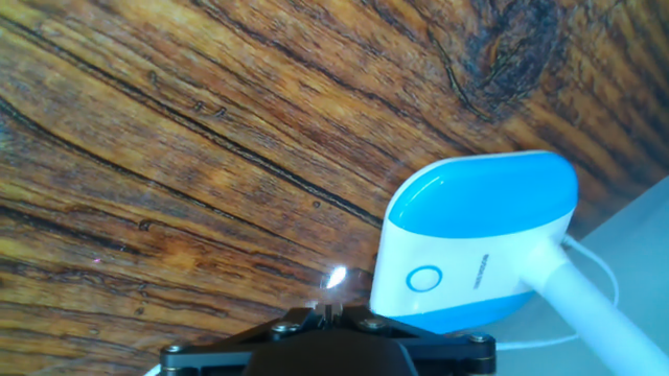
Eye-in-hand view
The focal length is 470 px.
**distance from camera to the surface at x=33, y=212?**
About 26.2 centimeters.

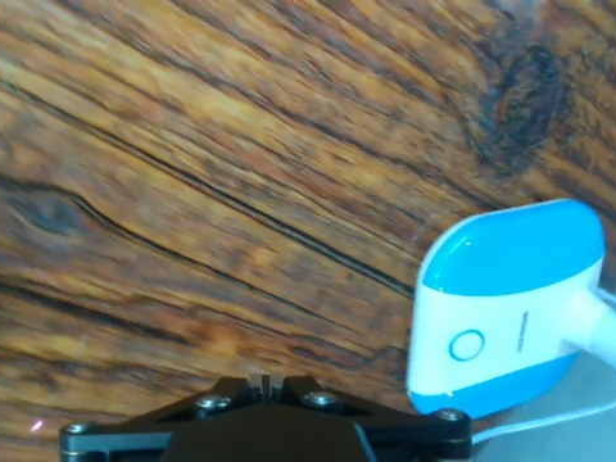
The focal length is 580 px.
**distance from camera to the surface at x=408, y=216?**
About 39.2 centimeters.

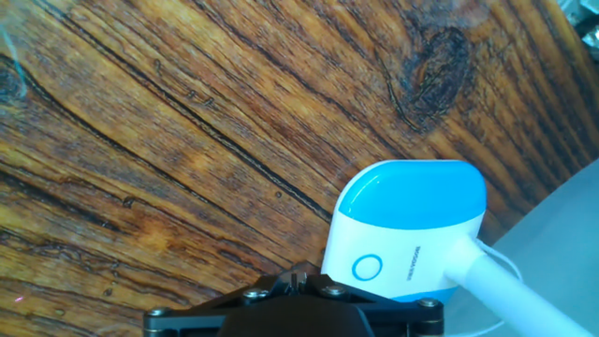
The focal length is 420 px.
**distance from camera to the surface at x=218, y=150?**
About 29.5 centimeters.

